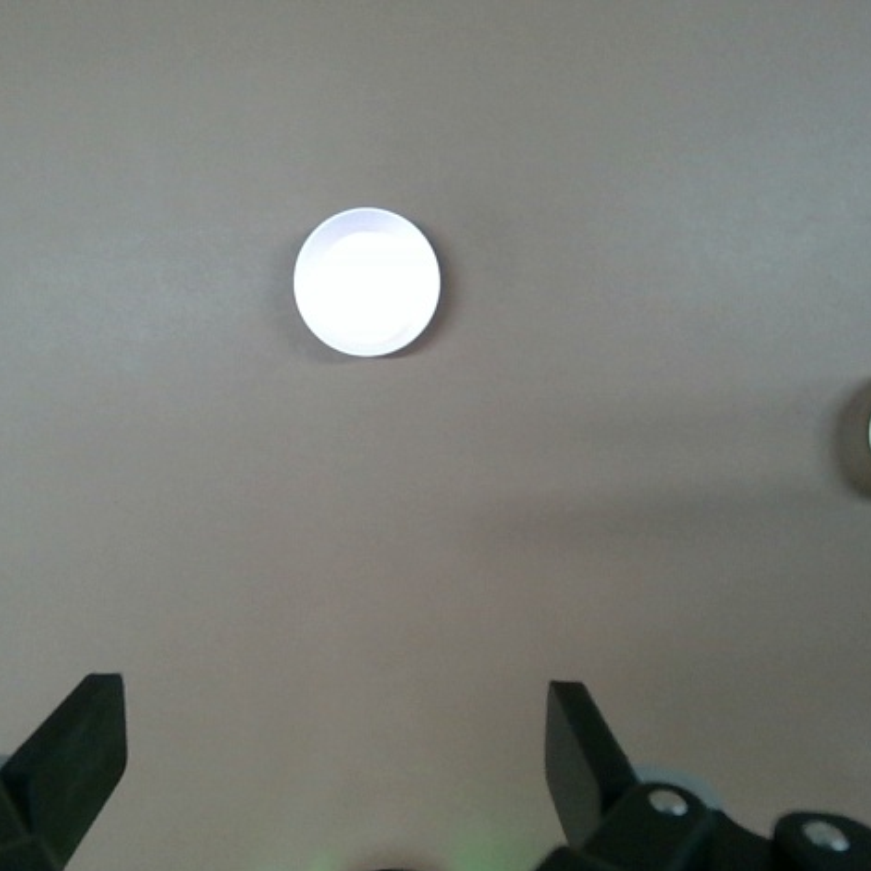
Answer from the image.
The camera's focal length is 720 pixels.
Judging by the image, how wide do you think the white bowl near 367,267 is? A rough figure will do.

5 inches

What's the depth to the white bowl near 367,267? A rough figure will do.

25 inches

